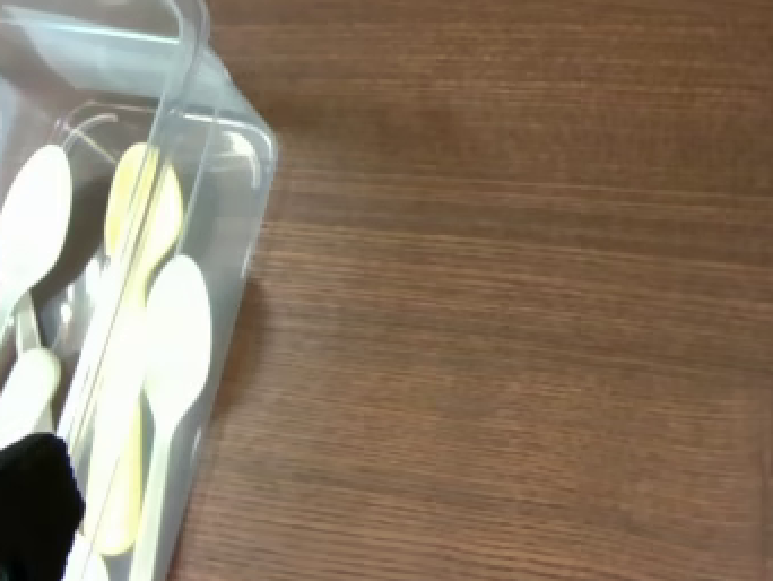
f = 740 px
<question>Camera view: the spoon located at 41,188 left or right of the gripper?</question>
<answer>Left</answer>
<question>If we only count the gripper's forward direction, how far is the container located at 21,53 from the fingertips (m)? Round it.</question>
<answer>0.22 m</answer>
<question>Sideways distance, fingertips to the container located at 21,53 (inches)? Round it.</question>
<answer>Left 7 in</answer>
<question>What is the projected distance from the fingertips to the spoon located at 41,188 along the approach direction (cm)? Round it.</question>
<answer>21 cm</answer>
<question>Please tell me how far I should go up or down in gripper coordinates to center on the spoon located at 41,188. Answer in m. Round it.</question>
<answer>Down 0.05 m</answer>
